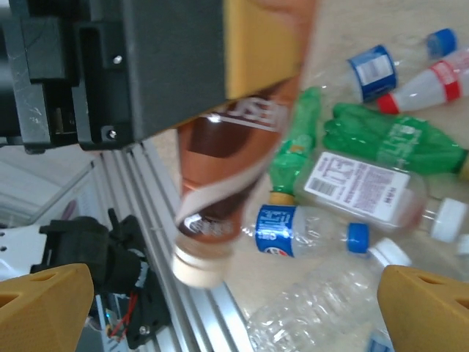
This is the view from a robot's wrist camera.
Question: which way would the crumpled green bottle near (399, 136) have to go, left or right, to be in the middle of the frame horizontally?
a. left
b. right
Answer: a

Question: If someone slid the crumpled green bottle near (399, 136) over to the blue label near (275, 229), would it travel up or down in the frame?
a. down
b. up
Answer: a

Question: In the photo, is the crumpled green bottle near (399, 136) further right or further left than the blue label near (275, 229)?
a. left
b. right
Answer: b

